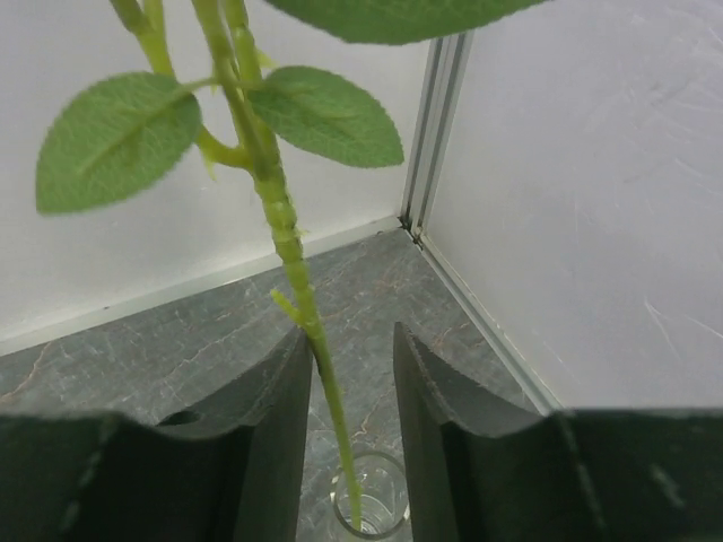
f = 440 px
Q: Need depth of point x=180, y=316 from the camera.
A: 48.1cm.
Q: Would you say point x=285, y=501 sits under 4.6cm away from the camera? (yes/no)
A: No.
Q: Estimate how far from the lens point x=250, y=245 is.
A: 53.3cm.
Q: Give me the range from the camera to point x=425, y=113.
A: 50.0cm.
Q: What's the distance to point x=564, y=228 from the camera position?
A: 40.0cm.
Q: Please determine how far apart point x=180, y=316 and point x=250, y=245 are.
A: 11.5cm.
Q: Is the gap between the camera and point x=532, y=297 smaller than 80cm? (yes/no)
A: Yes.
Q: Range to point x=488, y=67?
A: 41.7cm.
